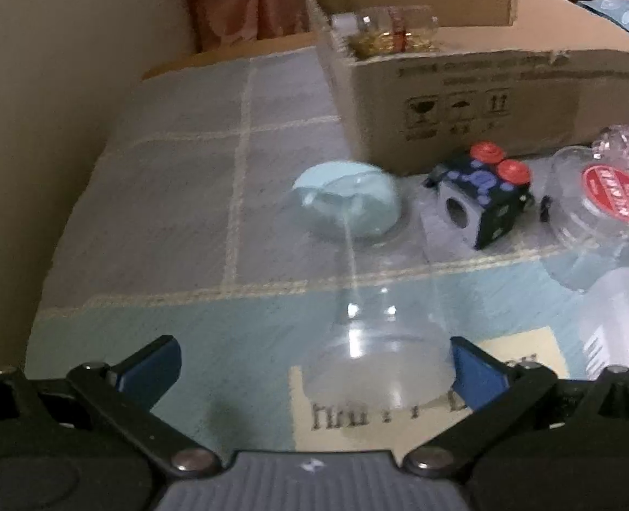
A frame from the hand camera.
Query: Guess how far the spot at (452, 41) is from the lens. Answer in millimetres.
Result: roughly 358 mm
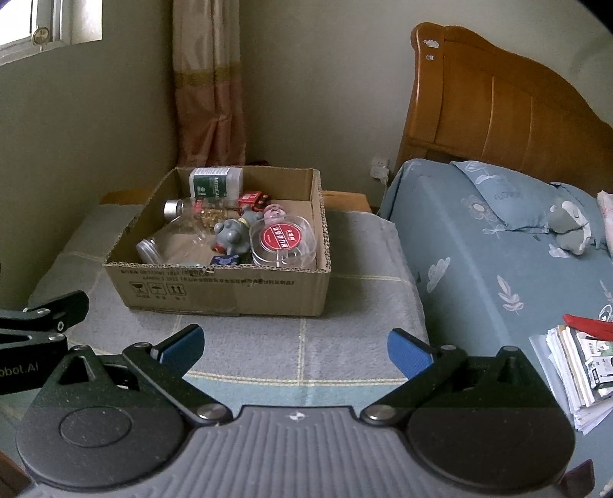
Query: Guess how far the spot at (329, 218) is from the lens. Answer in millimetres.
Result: roughly 478 mm
